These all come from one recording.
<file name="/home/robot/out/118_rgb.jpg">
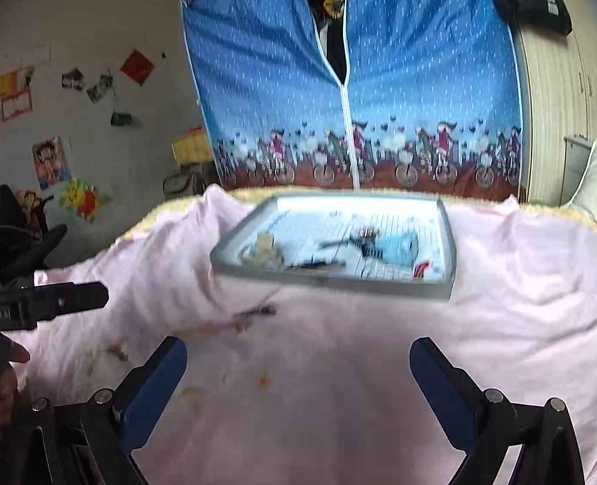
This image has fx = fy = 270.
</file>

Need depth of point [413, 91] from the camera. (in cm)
84.3

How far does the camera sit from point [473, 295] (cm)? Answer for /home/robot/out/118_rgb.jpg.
26.2

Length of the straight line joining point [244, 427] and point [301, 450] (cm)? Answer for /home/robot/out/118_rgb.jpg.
4.5

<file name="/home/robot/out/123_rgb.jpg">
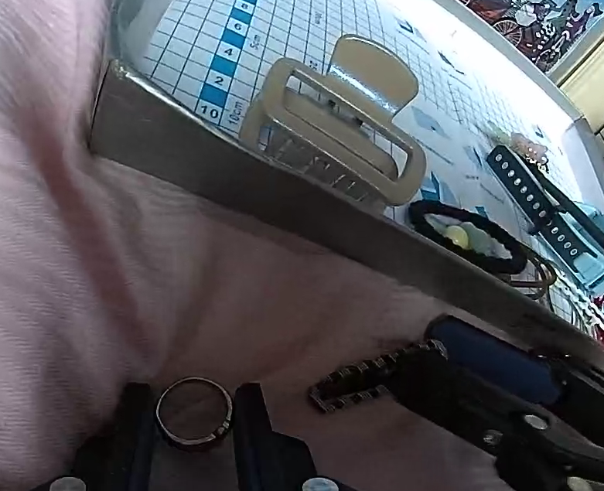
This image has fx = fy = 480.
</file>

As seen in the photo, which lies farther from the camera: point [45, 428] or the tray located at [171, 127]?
tray located at [171, 127]

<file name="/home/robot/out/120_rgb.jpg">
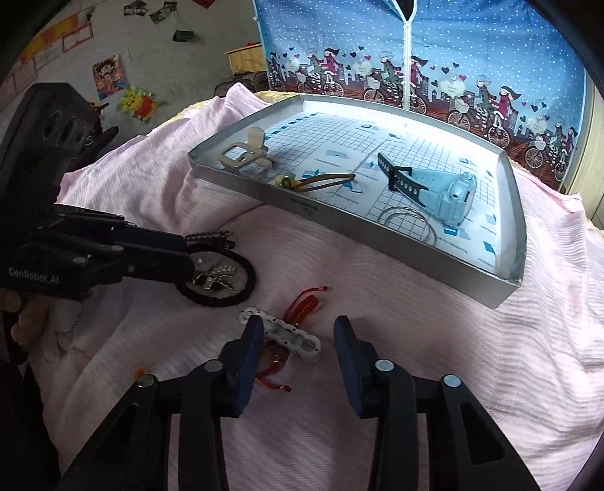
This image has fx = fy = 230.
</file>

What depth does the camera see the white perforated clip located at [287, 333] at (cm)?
12.4

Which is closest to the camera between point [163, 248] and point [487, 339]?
point [487, 339]

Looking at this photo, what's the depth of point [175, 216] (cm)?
21.4

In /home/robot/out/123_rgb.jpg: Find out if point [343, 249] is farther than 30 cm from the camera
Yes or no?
No

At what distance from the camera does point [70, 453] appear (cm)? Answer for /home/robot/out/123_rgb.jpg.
8.0

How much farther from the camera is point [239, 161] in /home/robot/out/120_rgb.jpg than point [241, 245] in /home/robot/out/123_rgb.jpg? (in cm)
7.3

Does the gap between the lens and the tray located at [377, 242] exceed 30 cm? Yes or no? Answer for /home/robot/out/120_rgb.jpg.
No

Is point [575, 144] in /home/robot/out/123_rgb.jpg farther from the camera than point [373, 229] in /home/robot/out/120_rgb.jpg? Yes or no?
Yes

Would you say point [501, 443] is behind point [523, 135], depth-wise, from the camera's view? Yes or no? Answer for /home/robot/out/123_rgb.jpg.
No

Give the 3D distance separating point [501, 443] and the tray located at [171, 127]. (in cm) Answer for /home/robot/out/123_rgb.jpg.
12.4

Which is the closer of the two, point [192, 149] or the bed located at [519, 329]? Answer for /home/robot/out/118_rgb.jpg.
bed located at [519, 329]

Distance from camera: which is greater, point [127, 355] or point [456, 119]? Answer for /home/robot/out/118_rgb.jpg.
point [456, 119]

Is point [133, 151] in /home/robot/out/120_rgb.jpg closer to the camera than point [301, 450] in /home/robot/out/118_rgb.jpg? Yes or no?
No

